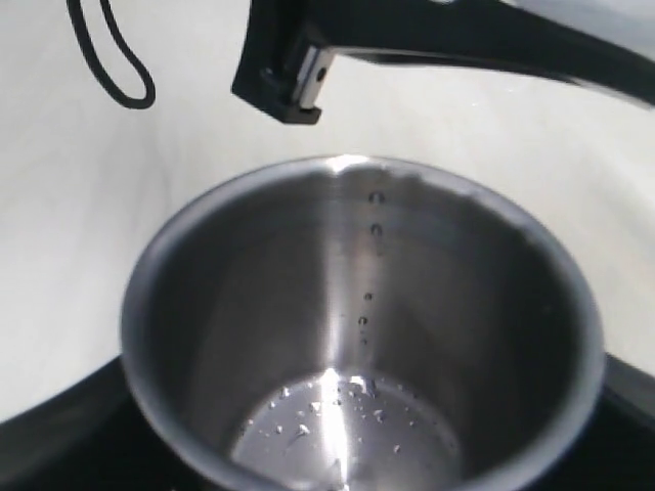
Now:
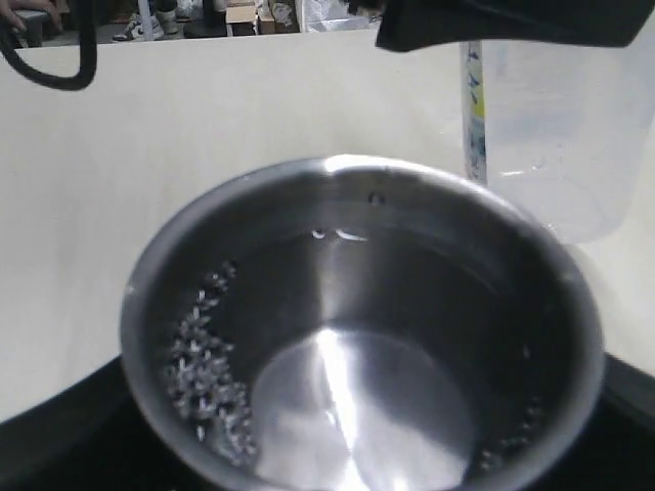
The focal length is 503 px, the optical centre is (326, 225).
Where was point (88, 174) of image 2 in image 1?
[155, 116]
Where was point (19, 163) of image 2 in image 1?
[88, 101]
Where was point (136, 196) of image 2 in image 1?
[202, 141]
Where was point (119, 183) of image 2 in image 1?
[185, 127]
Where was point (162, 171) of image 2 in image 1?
[227, 117]
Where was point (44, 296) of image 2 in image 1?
[115, 231]
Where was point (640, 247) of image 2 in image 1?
out of view
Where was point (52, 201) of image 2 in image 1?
[121, 140]
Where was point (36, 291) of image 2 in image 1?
[107, 226]
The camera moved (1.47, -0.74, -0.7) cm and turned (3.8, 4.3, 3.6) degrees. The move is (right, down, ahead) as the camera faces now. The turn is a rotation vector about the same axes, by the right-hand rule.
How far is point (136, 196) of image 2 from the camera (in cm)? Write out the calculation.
In image 1: (202, 141)
Lens distortion: small
With the camera's turn undone = (202, 141) rotated by (-3.8, -4.3, -3.6) degrees = (158, 183)
Disparity in x = 158 − 136 = 22 px
Pixels from centre = 158 − 326 = -168 px
Depth = (focal length × move right − pixels from centre × move ahead) / disparity = (503 × 1.47 − (-168) × (-0.7)) / 22 = (739.41 − 117.6) / 22 = 621.81 / 22 = 28.3 cm
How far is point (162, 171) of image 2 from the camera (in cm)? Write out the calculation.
In image 1: (227, 117)
Lens distortion: small
With the camera's turn undone = (227, 117) rotated by (-3.8, -4.3, -3.6) degrees = (183, 157)
Disparity in x = 183 − 162 = 21 px
Pixels from centre = 183 − 326 = -143 px
Depth = (focal length × move right − pixels from centre × move ahead) / disparity = (503 × 1.47 − (-143) × (-0.7)) / 21 = (739.41 − 100.1) / 21 = 639.31 / 21 = 30.4 cm
